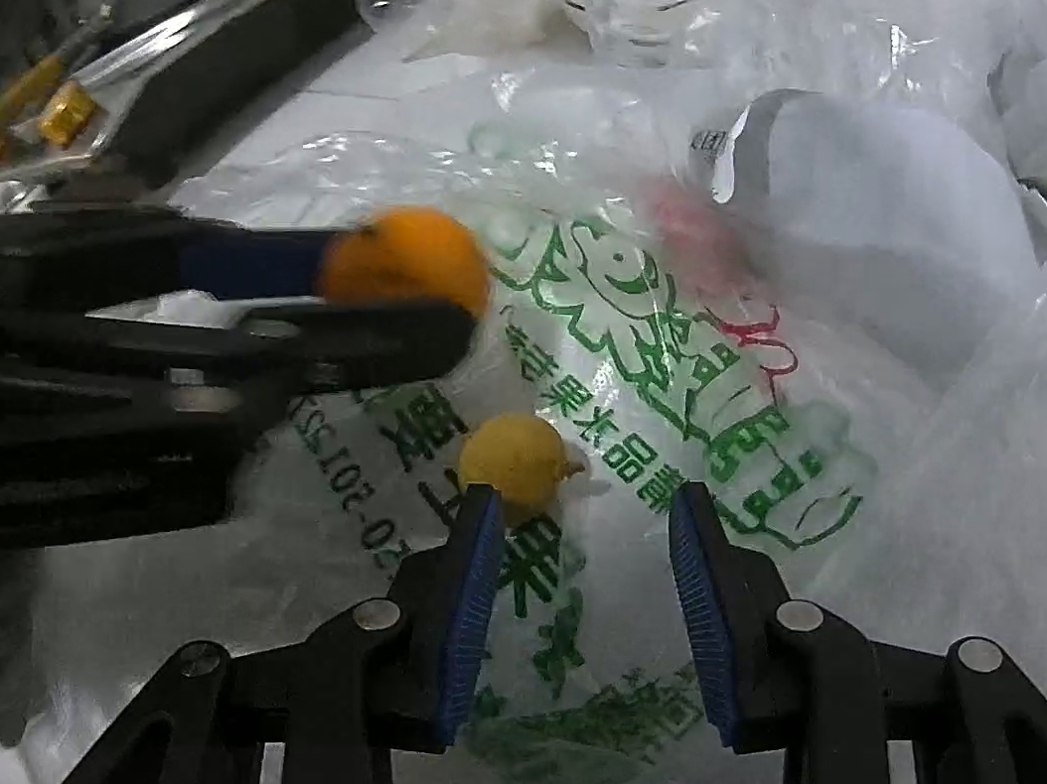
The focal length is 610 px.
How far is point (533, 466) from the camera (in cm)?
13.3
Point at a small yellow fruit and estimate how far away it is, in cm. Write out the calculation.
Pixel: (513, 454)
Edge pixels: (476, 429), (553, 497)
Span in the image = sqrt((553 - 476)^2 + (497 - 429)^2) = 103 px
True span: about 2.3 cm
Depth = focal length * true span / span in the image = 610 * 2.3 / 103 = 13.6 cm
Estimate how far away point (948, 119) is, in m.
0.117
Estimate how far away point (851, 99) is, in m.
0.117
